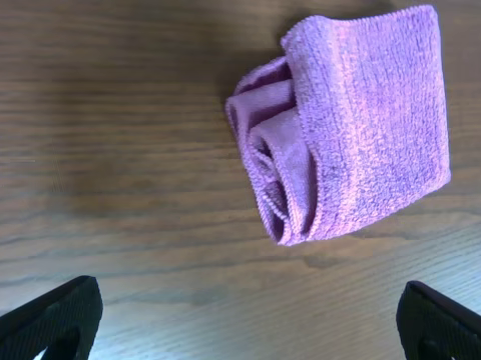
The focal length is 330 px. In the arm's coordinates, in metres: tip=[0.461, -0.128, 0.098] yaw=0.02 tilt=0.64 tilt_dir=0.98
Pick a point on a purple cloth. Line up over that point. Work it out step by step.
Purple cloth: pixel (337, 113)
Going straight down, the gripper lands at: (173, 245)
Gap right in the picture ≈ 0.082 m
Gap up in the picture ≈ 0.077 m
Picture right, in the arm's axes = (cos(yaw), sin(yaw)) = (cos(0.02), sin(0.02)) = (1.000, 0.020)
Picture up, in the arm's axes = (-sin(yaw), cos(yaw)) = (-0.020, 1.000)
Move = gap right × picture right + gap up × picture up = 0.082 × (1.000, 0.020) + 0.077 × (-0.020, 1.000) = (0.080, 0.079) m
Goal = tip + move = (0.461, -0.128) + (0.080, 0.079) = (0.541, -0.049) m
Length of the move = √(0.080² + 0.079²) = 0.112 m
Already lined up (within 0.02 m)? 0.112 ≥ 0.02, so no
